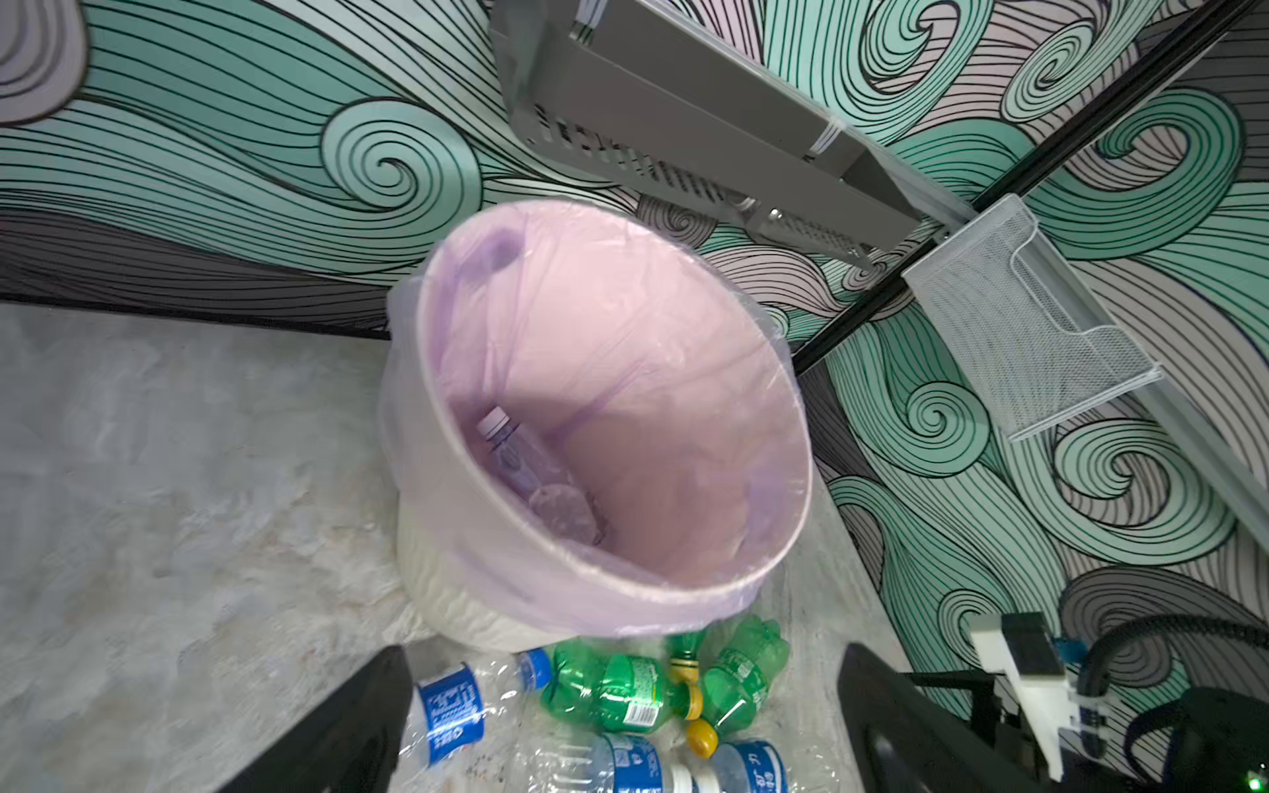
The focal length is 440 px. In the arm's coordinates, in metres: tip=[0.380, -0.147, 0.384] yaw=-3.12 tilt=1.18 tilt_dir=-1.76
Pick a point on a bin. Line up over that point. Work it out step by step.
Bin: at (653, 384)
Spot straight below the gripper: (410, 752)
Error right in the picture ≈ 0.127 m
Error up in the picture ≈ 0.262 m
Picture right, in the arm's axes = (cos(yaw), sin(yaw)) = (cos(-3.12), sin(-3.12)) = (-1.000, -0.022)
Picture up, in the arm's axes = (-sin(yaw), cos(yaw)) = (0.022, -1.000)
Move = error right * picture right + error up * picture up = 0.127 * (-1.000, -0.022) + 0.262 * (0.022, -1.000) = (-0.121, -0.265) m
New position = tip + move = (0.380, -0.147) + (-0.121, -0.265) = (0.259, -0.412) m
Length of the move = sqrt((-0.121)^2 + (-0.265)^2) = 0.291 m
Lined up before the move (within 0.02 m)? 0.291 >= 0.02, so no
